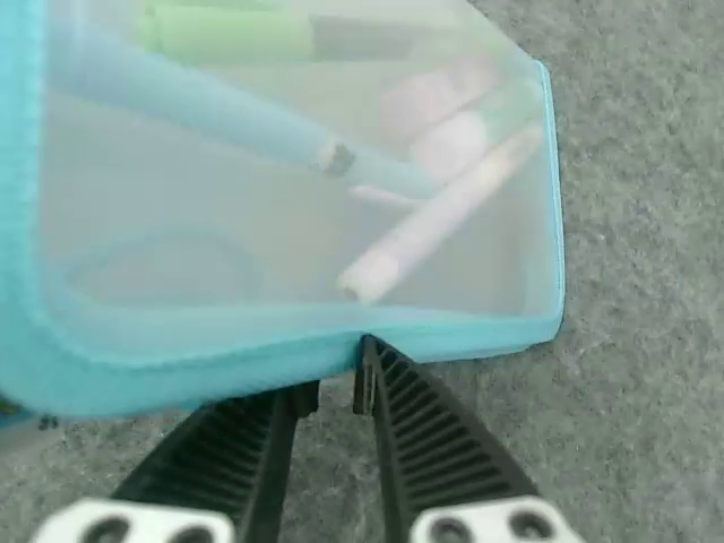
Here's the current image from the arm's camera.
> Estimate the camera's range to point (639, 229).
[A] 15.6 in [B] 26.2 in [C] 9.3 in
C
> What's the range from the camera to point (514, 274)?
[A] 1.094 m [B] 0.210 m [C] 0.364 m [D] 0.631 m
B
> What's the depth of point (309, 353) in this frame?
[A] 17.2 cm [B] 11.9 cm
B
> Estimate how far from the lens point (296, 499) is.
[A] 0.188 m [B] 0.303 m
A
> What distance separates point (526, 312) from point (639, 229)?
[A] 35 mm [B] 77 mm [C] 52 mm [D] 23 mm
B
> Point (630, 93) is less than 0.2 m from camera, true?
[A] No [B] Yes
A
